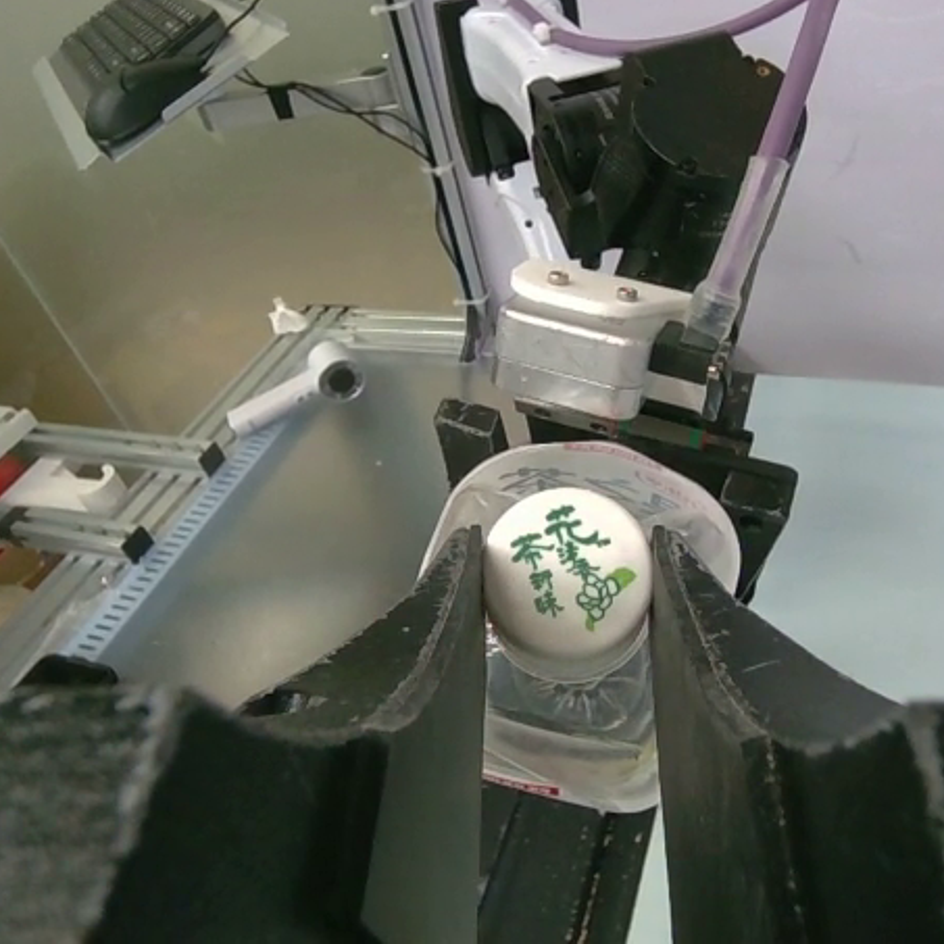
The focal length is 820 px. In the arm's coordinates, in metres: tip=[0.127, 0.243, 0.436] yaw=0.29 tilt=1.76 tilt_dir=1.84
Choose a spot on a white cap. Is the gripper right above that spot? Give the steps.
White cap: at (565, 553)
Spot straight below the gripper: below the picture
Gap right in the picture ≈ 0.000 m
Gap up in the picture ≈ -0.014 m (measured parallel to the ground, though from here the point appears above the landing spot)
Picture right, in the arm's axes = (cos(yaw), sin(yaw)) = (cos(0.29), sin(0.29)) = (0.958, 0.286)
Picture up, in the arm's axes = (-sin(yaw), cos(yaw)) = (-0.286, 0.958)
Move = gap right · picture right + gap up · picture up = 0.000 · (0.958, 0.286) + (-0.014) · (-0.286, 0.958) = (0.004, -0.013) m
Target = tip + move = (0.127, 0.243) + (0.004, -0.013) = (0.131, 0.230) m
Distance to move = √(0.004² + (-0.013)²) = 0.014 m
Lined up (within 0.02 m)? 0.014 < 0.02, so yes
